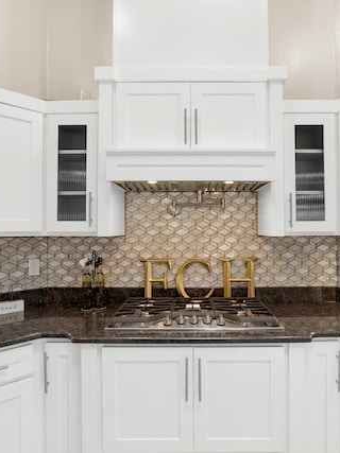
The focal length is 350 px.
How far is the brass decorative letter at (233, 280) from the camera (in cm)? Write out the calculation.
Edge pixels: (249, 257), (249, 298)
Actual size: about 27.9 cm
Apparent size = 298 - 257 = 41 px
Distance from the camera = focal length * actual size / apparent size = 350 * 27.9 / 41 = 238.2 cm
